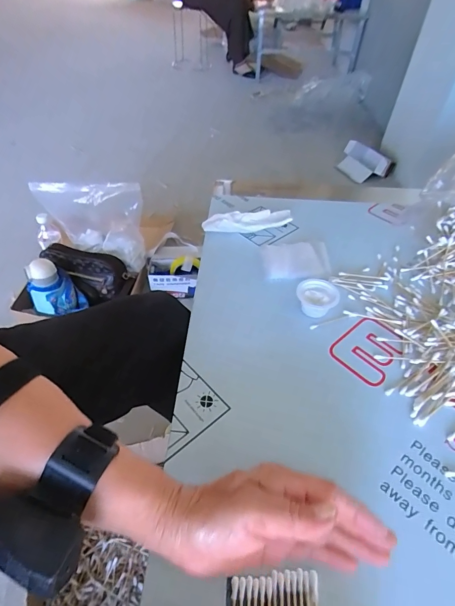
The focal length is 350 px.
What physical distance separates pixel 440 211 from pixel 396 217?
0.072 metres

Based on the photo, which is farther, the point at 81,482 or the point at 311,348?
the point at 311,348

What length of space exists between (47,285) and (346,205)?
750 mm

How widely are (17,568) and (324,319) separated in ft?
1.232

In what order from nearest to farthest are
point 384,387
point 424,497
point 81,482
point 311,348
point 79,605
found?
point 81,482, point 424,497, point 384,387, point 311,348, point 79,605

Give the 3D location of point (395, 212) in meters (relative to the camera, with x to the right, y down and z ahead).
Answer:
(0.298, -0.160, 0.622)

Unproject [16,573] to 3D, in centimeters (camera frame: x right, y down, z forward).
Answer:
(-11.7, 15.0, 19.4)

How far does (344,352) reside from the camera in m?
0.425

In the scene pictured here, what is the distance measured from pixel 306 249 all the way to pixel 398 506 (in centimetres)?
34.1

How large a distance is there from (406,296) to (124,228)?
785 mm

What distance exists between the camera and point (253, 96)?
2.544 metres

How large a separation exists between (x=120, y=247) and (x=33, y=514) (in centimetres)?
89.7

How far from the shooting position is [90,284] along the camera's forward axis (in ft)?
3.292

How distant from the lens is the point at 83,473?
0.228m

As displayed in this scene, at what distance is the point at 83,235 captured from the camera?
1054mm

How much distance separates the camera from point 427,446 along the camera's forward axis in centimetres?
34.6

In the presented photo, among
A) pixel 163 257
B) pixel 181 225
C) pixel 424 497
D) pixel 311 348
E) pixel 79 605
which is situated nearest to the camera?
pixel 424 497

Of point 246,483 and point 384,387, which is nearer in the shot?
point 246,483

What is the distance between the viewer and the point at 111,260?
0.990 metres

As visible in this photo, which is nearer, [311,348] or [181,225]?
[311,348]

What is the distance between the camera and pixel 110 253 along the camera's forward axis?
1018mm

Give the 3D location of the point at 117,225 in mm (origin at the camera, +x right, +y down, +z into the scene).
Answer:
(-317, -225, 1010)

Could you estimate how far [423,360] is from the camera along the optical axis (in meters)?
0.407
